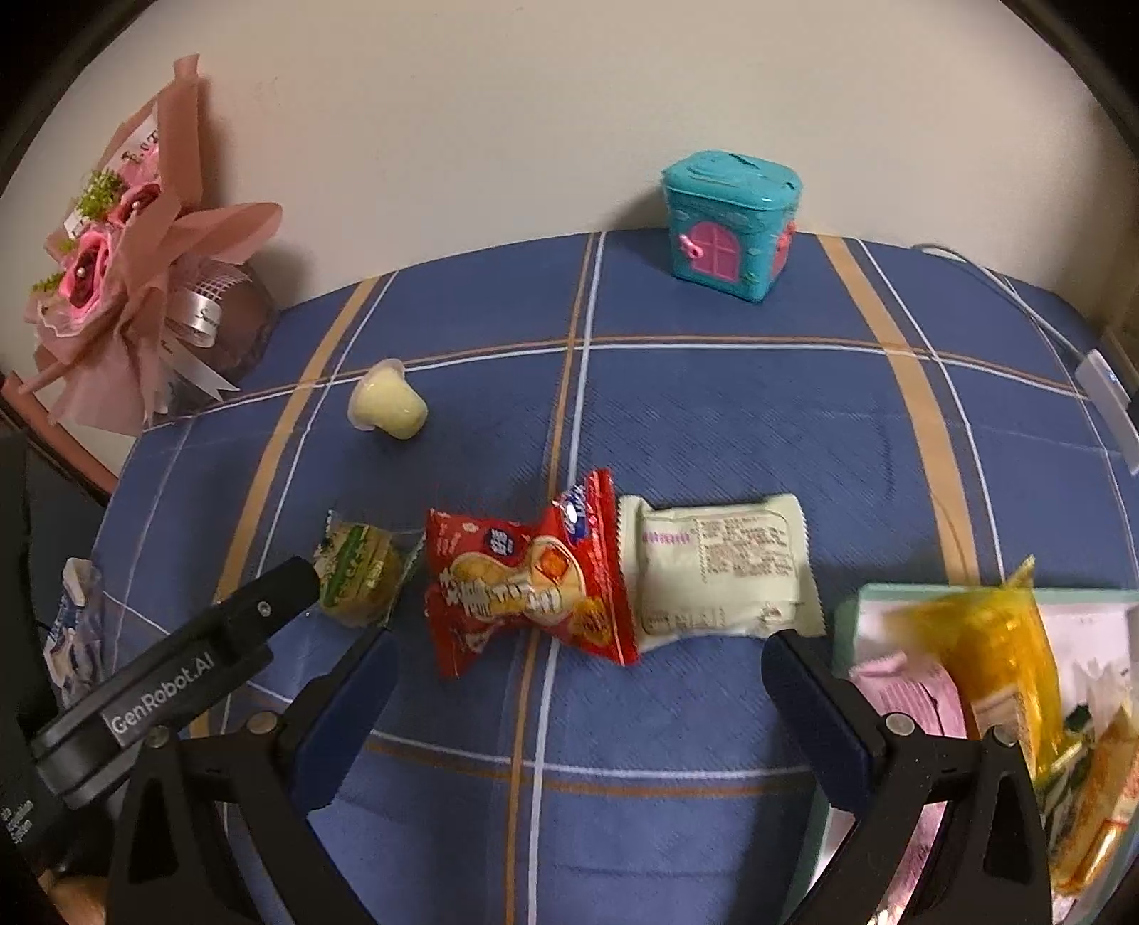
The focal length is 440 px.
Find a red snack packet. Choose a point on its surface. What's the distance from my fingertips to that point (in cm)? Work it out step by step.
Where the fingertips would meet: at (580, 621), depth ≈ 12.9 cm
Red snack packet: at (552, 573), depth ≈ 14.7 cm
Forward = object depth − fingertip depth = 14.7 − 12.9 = 1.8 cm
Right of the fingertips ≈ -0.9 cm
Down from the fingertips ≈ -1.2 cm
Straight-line distance = √(forward² + right² + down²) = √(1.8² + (-0.9)² + (-1.2)²) = 2.3 cm
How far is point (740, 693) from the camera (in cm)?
15.3
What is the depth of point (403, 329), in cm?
30.2
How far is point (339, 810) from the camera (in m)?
0.149
